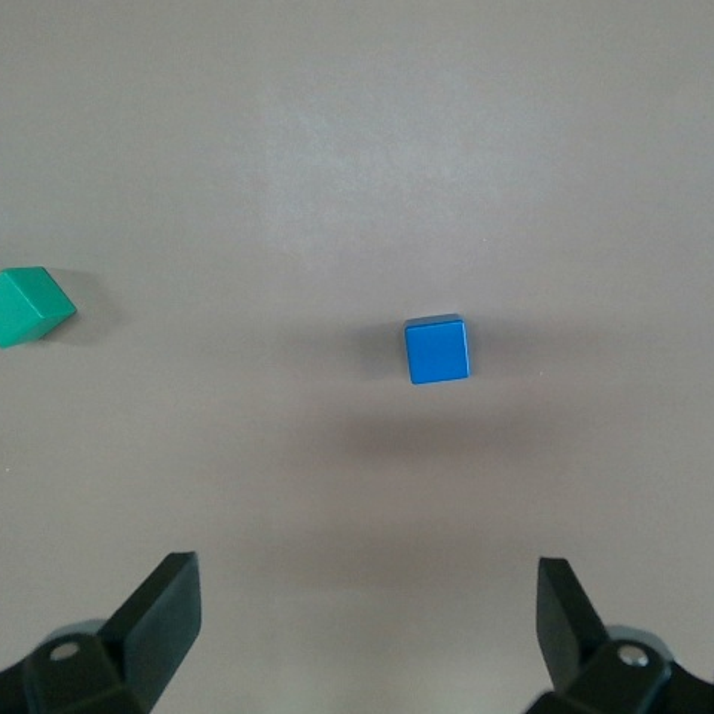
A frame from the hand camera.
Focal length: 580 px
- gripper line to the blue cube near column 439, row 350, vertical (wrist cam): 3.1 centimeters up.
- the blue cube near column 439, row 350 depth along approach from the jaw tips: 32.0 centimeters.
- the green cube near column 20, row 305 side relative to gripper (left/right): Left.
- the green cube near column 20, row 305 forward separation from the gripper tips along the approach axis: 31.8 centimeters.
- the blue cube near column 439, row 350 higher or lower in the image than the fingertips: Higher.
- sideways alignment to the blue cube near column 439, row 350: 3.7 centimeters right.
